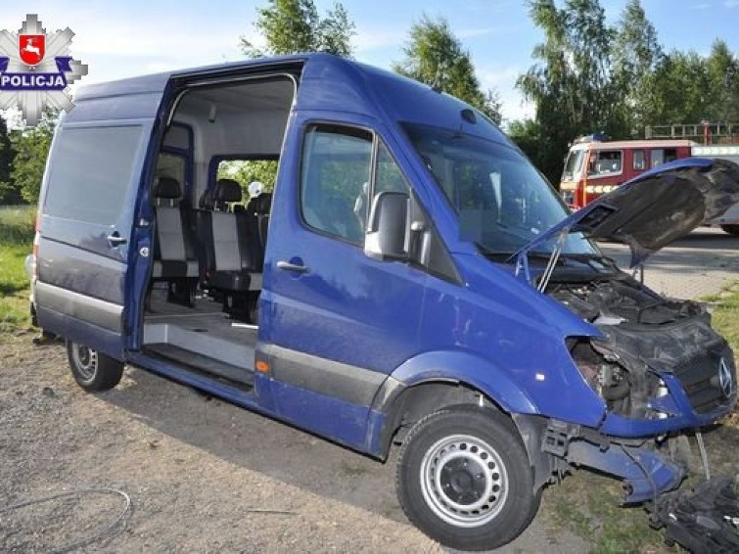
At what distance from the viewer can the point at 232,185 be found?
292 inches

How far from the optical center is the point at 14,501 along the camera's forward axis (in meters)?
4.27

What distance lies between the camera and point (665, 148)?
68.6ft

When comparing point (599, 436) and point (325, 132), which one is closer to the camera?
point (599, 436)

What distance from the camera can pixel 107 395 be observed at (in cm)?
640

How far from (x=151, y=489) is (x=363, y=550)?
1541mm

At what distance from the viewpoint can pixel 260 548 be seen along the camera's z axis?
12.2 ft

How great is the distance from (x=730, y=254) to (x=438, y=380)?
16.3 meters

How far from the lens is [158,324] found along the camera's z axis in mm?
6033

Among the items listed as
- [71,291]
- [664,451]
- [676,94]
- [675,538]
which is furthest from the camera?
[676,94]

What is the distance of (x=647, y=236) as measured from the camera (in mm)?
4286

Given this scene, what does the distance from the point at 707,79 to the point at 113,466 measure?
5544 centimetres

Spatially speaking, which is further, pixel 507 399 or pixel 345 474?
pixel 345 474

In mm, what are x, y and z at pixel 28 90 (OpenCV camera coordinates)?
(-6505, -3562, 13323)

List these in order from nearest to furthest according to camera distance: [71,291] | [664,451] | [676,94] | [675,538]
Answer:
[675,538], [664,451], [71,291], [676,94]

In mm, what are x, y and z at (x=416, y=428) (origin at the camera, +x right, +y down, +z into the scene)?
(262, 844, 3862)

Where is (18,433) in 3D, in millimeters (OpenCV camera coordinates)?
(-2761, 1227, 5483)

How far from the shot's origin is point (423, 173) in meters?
3.88

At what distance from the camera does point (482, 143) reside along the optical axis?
4724mm

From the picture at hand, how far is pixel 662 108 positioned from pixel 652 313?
41000 mm

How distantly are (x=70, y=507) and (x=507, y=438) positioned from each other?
8.65 feet

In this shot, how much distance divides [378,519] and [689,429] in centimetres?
183
